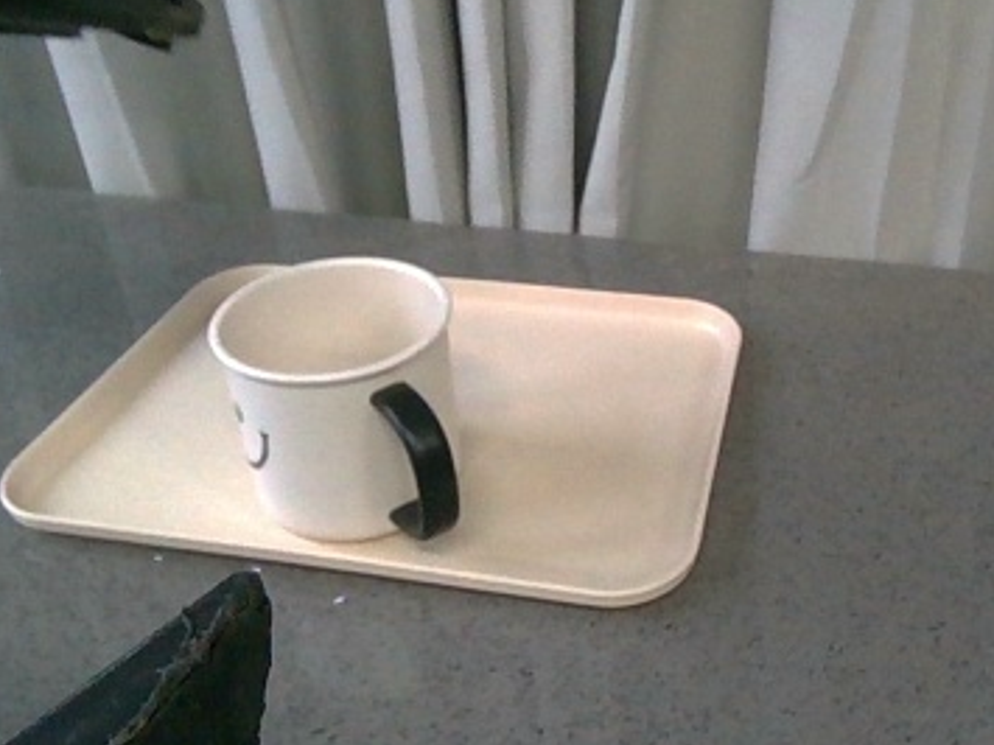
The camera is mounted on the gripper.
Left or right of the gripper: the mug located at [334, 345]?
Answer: Left.
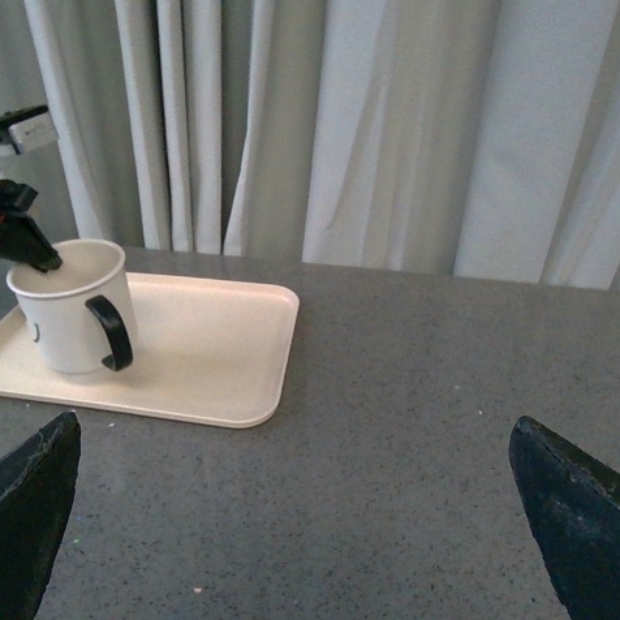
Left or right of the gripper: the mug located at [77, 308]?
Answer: Left.
